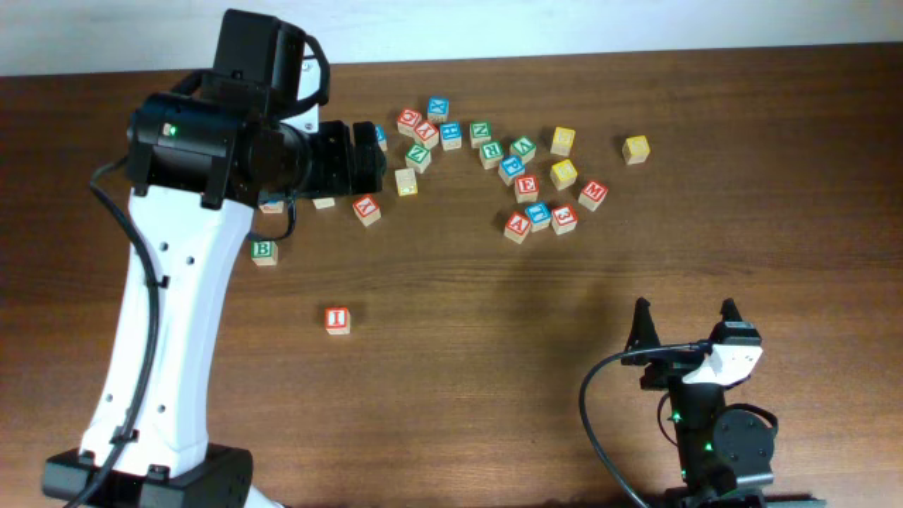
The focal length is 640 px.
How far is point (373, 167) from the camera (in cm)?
59.3
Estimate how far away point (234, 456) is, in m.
0.466
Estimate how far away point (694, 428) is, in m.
0.690
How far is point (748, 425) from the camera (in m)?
0.606
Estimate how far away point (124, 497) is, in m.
0.453
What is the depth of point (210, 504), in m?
0.433
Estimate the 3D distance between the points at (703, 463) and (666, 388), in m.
0.120
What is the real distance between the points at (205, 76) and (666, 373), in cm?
53.5
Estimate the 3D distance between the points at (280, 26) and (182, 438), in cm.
29.6
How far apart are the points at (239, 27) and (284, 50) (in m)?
0.036
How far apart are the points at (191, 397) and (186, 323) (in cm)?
5.2
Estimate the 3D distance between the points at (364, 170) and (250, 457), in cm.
26.5
